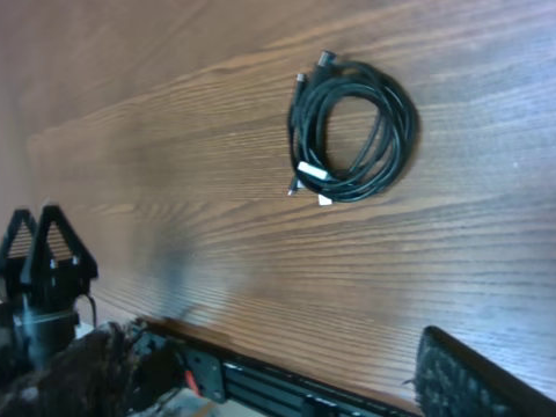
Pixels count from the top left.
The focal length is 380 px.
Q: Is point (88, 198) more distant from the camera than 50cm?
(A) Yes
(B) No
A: A
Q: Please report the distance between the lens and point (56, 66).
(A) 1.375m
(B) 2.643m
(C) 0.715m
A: C
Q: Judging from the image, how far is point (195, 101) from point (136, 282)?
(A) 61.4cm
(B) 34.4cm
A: B
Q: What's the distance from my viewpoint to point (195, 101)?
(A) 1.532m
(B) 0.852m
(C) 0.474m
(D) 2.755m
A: C
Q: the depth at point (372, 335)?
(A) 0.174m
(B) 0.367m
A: B
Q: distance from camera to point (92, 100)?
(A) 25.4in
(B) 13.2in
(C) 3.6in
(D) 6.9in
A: A
